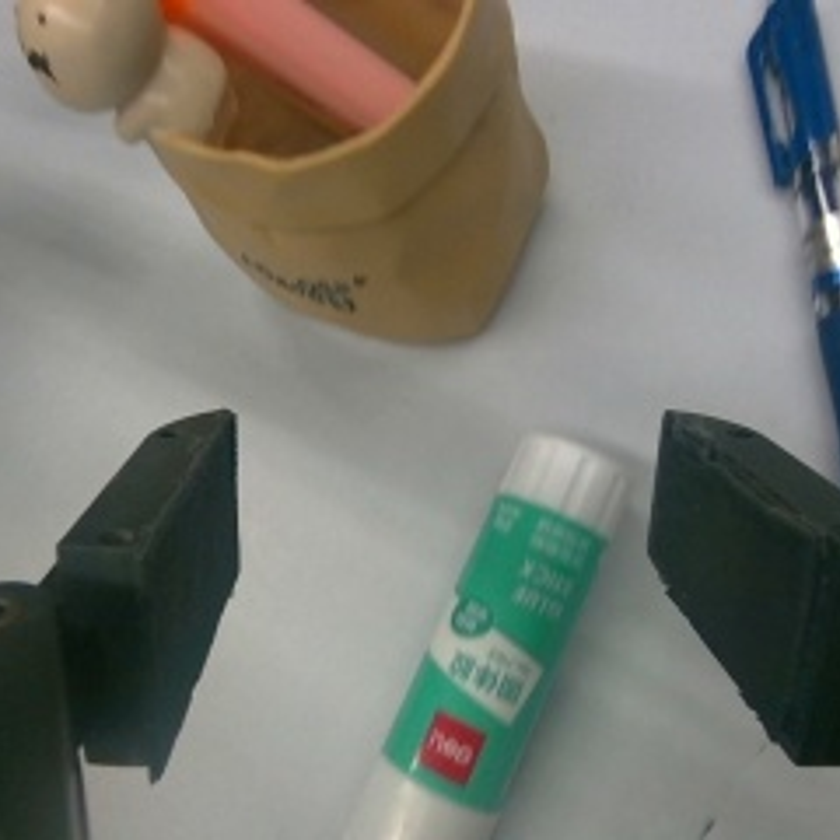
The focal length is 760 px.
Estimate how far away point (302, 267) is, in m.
0.16
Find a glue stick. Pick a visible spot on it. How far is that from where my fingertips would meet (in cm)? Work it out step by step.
Where the fingertips would meet: pixel (436, 463), depth ≈ 11.2 cm
Glue stick: pixel (484, 659), depth ≈ 14.1 cm
Forward = object depth − fingertip depth = 14.1 − 11.2 = 2.9 cm
Right of the fingertips ≈ 1.1 cm
Down from the fingertips ≈ 3.8 cm
Total distance = √(forward² + right² + down²) = √(2.9² + 1.1² + 3.8²) = 4.9 cm
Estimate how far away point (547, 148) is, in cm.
20.2
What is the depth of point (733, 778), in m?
0.14
